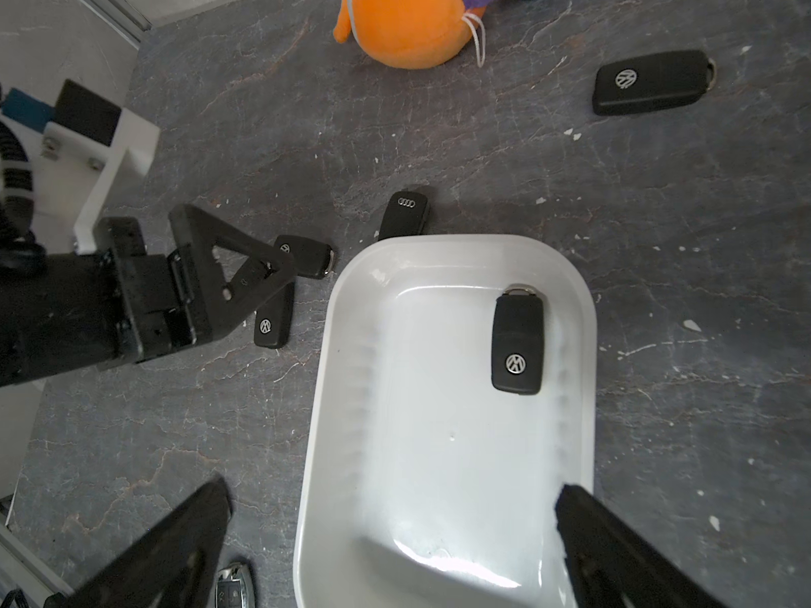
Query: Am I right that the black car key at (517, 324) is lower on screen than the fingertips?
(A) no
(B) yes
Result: (A)
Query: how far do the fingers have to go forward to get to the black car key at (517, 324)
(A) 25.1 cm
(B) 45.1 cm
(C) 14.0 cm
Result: (C)
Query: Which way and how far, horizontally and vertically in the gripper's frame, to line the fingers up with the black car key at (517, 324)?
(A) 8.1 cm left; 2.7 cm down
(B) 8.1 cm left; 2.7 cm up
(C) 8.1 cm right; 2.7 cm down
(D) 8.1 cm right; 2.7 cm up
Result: (C)
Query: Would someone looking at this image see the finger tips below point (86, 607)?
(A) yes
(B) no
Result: (B)
